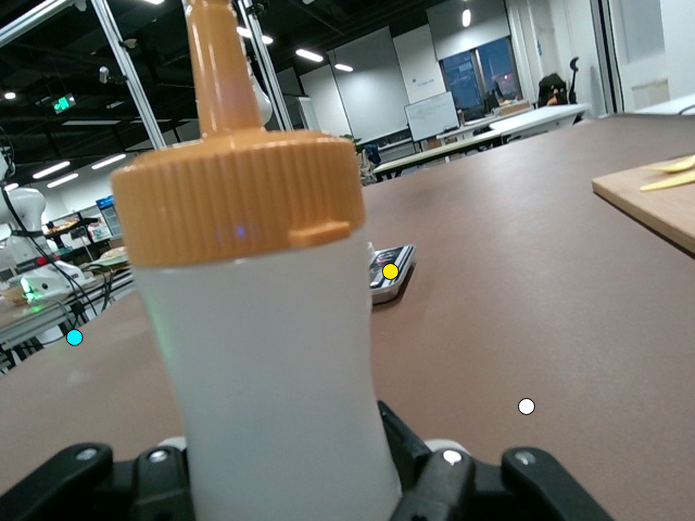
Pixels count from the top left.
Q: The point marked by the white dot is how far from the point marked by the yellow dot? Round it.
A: 25 centimeters.
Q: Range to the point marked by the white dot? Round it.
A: 23 centimeters.
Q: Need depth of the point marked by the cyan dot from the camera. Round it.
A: 72 centimeters.
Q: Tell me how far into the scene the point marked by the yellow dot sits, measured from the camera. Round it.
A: 46 centimeters.
